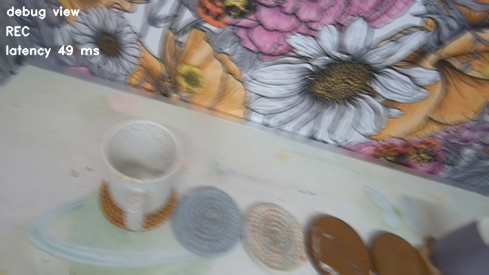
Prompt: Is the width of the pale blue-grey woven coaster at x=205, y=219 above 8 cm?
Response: Yep.

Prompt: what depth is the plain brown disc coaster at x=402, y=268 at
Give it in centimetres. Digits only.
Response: 39.5

